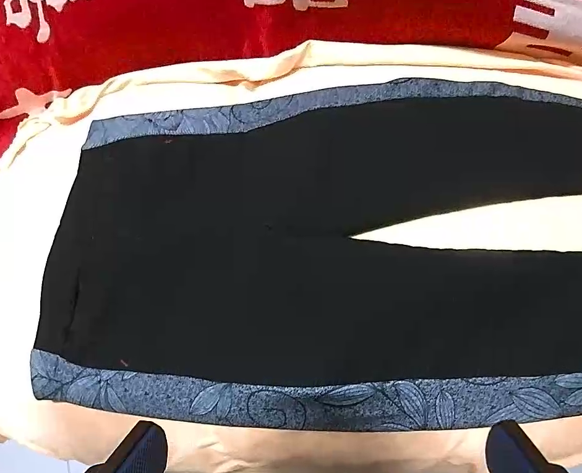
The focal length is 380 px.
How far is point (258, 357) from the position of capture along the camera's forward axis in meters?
0.314

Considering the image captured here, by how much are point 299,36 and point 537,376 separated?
1.587ft

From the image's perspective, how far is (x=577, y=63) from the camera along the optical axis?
0.403 m

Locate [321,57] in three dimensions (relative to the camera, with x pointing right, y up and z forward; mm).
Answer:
(36, 243, 472)

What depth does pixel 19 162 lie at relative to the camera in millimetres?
505

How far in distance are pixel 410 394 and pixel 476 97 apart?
0.346 metres

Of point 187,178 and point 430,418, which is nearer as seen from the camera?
point 430,418

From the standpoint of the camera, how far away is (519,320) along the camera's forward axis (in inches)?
11.39

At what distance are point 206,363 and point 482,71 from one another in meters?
0.477

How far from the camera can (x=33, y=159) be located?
498 millimetres

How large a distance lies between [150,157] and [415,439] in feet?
1.375

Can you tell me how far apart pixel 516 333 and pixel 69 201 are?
516mm

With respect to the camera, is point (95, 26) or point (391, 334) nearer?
point (391, 334)

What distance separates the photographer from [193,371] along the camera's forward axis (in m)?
0.319

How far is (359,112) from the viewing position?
413 mm

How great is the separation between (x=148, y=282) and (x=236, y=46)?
34.2cm

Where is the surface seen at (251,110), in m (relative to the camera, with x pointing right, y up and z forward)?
(-0.050, 0.158, 0.459)

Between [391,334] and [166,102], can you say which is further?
[166,102]

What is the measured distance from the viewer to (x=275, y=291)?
33.7cm

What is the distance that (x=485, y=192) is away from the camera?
349mm

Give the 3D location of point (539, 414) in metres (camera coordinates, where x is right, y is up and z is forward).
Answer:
(0.222, -0.149, 0.260)
